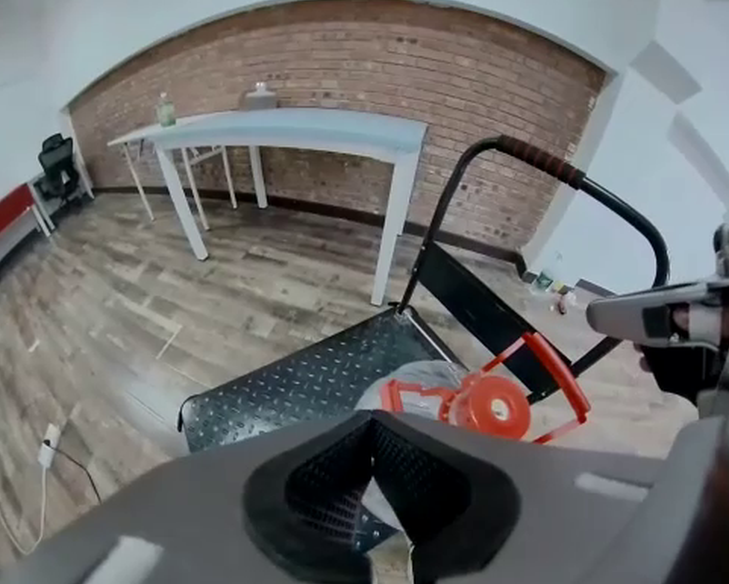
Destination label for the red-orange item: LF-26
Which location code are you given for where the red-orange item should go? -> LF-26
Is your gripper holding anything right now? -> I can't tell for sure; something pale is visible between the dark jaws, but it isn't clear whether they're gripping it.
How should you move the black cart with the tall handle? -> Grip the handle's padded bar and push gently.
Please report the distance between the lens and point 496,229. -> 141.2 cm
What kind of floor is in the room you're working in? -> Wood-look planks.
Measured from the camera, is point 323,131 farther than point 447,131? Return a boolean. -> false
I need the actual distance from the white table @ 281,135 to point 323,131, not the on-screen one. -> 14.9 cm
How far does the camera sit from the white table @ 281,135? -> 63.3 cm
